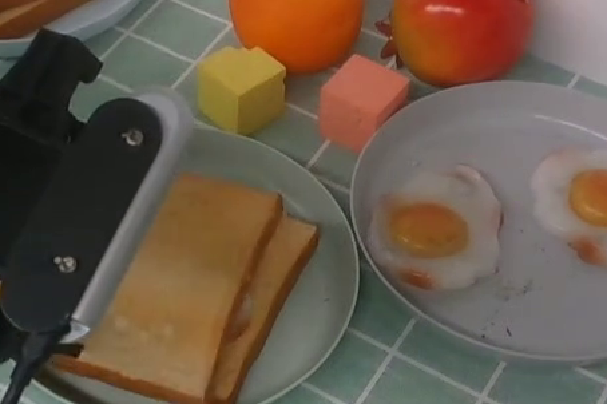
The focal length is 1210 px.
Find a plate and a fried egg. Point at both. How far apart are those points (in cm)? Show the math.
Plate: pixel (555, 311), depth ≈ 59.9 cm
Fried egg: pixel (436, 217), depth ≈ 62.5 cm
Gap across the image ≈ 7.3 cm
Depth gap = 62.5 − 59.9 = 2.6 cm
Total distance = √(gap across the image² + depth gap²) = √(7.3² + 2.6²) = 7.7 cm
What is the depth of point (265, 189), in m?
0.64
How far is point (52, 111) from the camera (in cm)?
42.5
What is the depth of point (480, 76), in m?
0.66
